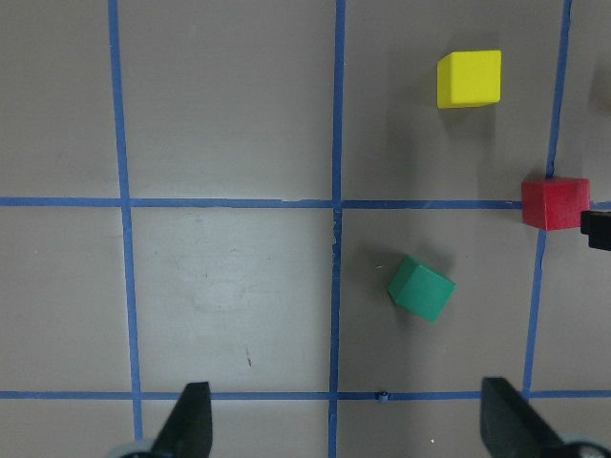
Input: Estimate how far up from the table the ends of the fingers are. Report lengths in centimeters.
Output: The drop is 35.4 centimeters.
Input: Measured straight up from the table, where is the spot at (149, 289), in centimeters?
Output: It's 0.0 centimeters up.
